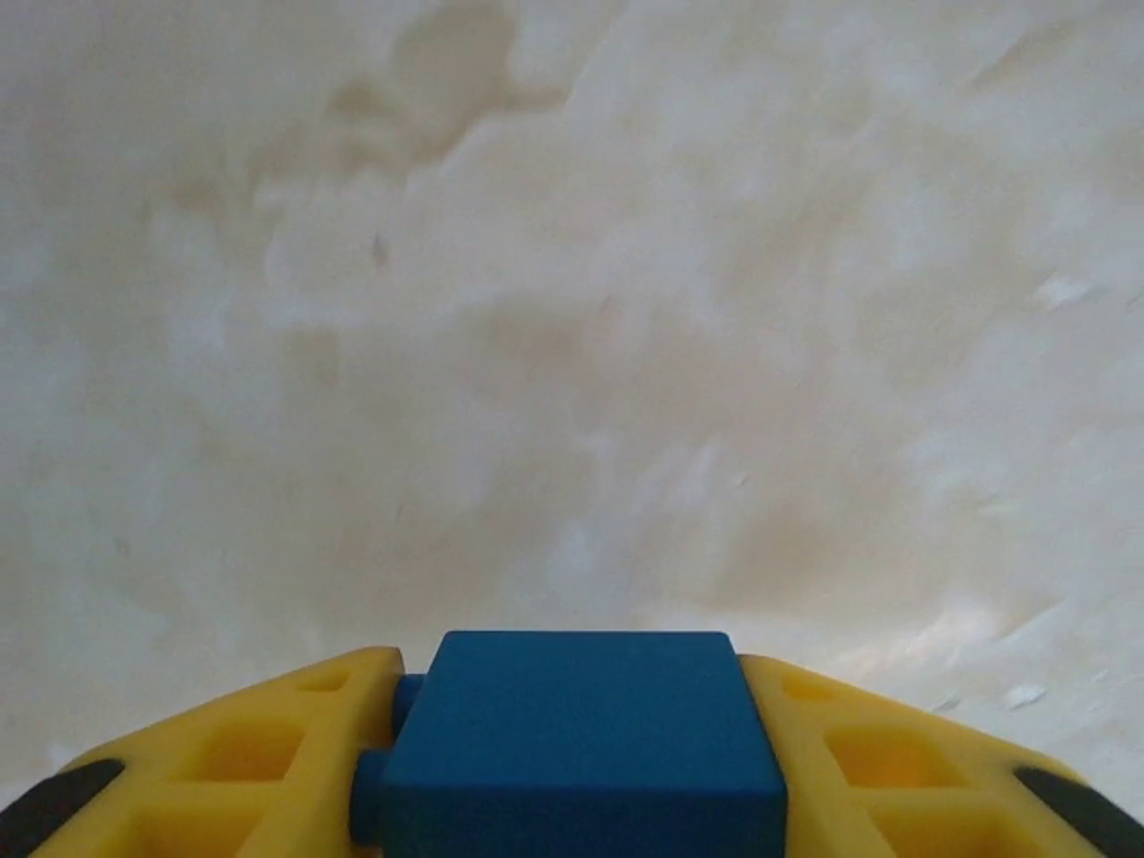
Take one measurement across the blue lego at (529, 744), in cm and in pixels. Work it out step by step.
Actual span: about 3.8 cm
Endpoints: (395, 744), (769, 744)
Apparent span = 769 - 395 = 374 px
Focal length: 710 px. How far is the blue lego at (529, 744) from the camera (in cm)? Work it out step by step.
Distance = focal length * actual span / apparent span = 710 * 3.8 / 374 = 7.2 cm
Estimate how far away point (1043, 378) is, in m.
0.138
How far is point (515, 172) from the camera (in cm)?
13.7
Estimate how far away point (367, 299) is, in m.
0.139
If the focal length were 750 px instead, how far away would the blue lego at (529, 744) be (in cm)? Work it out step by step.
Distance = focal length * actual span / apparent span = 750 * 3.8 / 374 = 7.6 cm
